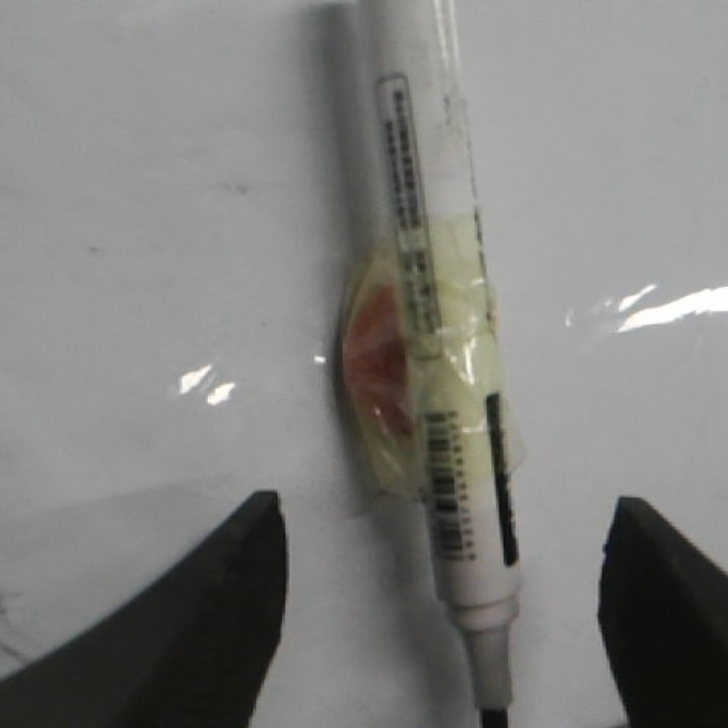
distance from camera to the marker near (448, 334) ... 11.8 cm
